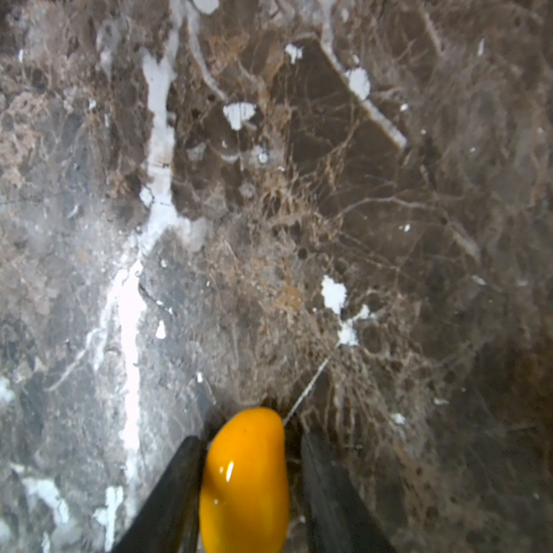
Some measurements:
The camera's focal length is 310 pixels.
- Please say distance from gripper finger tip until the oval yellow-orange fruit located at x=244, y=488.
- 12mm
